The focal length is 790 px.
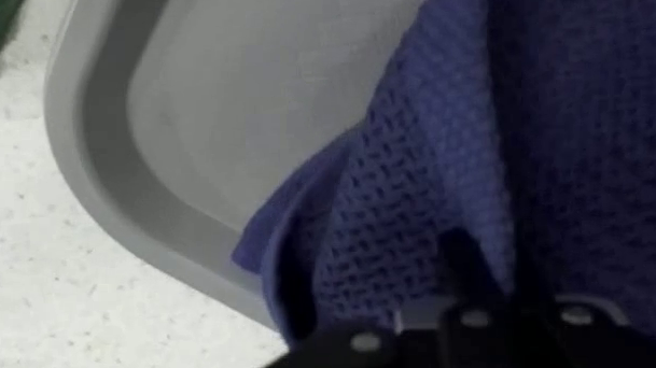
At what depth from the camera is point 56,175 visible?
0.270m

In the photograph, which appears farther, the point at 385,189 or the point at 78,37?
the point at 78,37

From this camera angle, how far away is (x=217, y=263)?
0.857 feet

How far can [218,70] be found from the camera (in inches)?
9.05

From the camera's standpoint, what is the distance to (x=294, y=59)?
8.77 inches

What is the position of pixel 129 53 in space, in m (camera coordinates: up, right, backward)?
(0.037, -0.056, -0.225)

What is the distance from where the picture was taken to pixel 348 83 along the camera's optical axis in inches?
8.83

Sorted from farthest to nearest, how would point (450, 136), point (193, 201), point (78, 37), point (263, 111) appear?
point (193, 201)
point (263, 111)
point (78, 37)
point (450, 136)

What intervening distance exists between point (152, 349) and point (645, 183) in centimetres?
22.1

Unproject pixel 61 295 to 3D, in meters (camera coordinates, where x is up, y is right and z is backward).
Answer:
(-0.043, -0.104, -0.307)

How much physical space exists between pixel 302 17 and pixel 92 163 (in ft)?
0.267

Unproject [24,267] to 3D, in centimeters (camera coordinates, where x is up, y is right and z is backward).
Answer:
(-3.2, -11.6, -30.1)

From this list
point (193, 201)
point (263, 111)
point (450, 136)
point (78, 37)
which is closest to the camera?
point (450, 136)

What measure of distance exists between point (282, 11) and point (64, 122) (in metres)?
0.073

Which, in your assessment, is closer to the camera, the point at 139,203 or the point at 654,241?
the point at 654,241

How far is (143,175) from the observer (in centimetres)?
25.5

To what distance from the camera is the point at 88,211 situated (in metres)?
0.252

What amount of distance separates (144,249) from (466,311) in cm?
15.8

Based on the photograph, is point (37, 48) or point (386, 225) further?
point (37, 48)

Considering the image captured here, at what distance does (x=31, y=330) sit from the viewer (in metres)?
0.323

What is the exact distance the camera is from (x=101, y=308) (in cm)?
30.7

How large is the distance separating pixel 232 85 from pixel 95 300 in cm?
12.1
